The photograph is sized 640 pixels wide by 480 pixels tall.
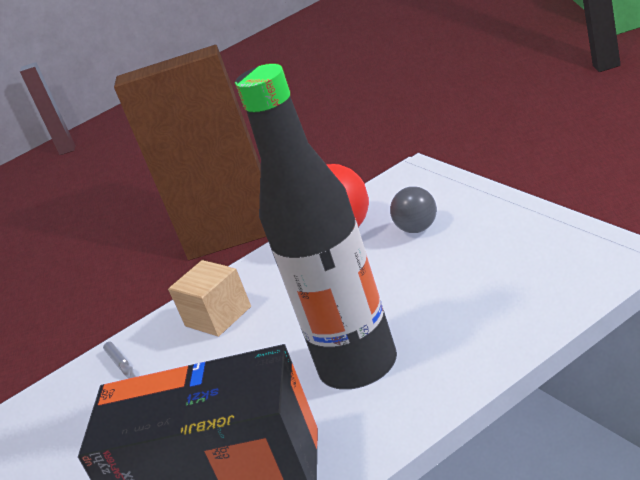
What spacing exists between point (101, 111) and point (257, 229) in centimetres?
160.4

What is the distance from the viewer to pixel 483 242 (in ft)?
2.588

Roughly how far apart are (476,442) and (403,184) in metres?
0.254

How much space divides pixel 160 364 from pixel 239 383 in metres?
0.194

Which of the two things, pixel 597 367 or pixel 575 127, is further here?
pixel 575 127

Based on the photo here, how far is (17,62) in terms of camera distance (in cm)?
389.1

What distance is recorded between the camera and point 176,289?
2.568 ft

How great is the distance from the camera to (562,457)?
87.3 cm

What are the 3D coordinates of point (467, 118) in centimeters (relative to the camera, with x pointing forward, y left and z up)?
(312.4, -47.5, 39.2)

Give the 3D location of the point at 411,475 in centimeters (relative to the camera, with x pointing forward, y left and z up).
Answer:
(61.3, -5.8, -14.9)

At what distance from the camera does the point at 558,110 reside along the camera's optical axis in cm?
299.3

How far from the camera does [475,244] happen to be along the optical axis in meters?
0.790

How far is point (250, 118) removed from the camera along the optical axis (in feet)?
1.959

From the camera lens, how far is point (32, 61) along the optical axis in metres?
3.924

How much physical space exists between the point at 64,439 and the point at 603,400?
467mm

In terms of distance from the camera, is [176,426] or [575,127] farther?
[575,127]
